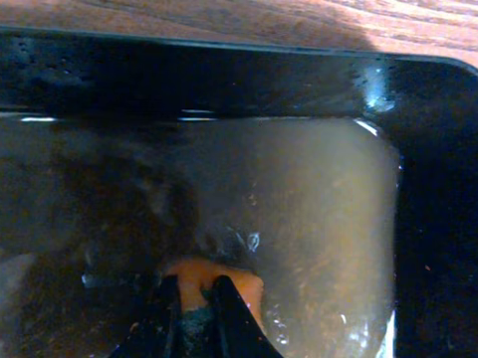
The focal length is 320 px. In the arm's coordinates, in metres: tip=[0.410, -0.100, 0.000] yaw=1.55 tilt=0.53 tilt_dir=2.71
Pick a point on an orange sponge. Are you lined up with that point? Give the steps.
Orange sponge: at (208, 278)
Going straight down, the gripper lands at: (193, 294)
Gap right in the image ≈ 0.004 m
Gap up in the image ≈ 0.005 m
Image right, in the arm's axes = (cos(yaw), sin(yaw)) = (cos(1.55), sin(1.55)) = (0.021, 1.000)
Image up, in the arm's axes = (-sin(yaw), cos(yaw)) = (-1.000, 0.021)
Move = gap right · image right + gap up · image up = 0.004 · (0.021, 1.000) + 0.005 · (-1.000, 0.021) = (-0.005, 0.004) m
New position = tip + move = (0.410, -0.100) + (-0.005, 0.004) = (0.405, -0.096) m
Distance to move = √((-0.005)² + 0.004²) = 0.006 m
Lined up (within 0.02 m)? 0.006 < 0.02, so yes
